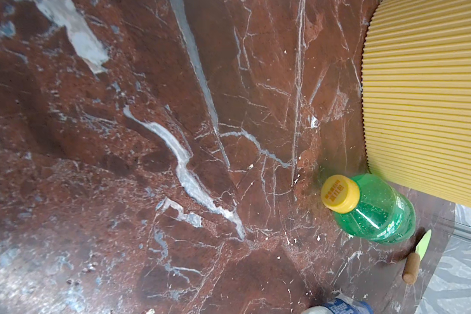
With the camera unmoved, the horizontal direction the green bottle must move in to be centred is left.
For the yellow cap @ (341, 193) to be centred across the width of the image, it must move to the left.
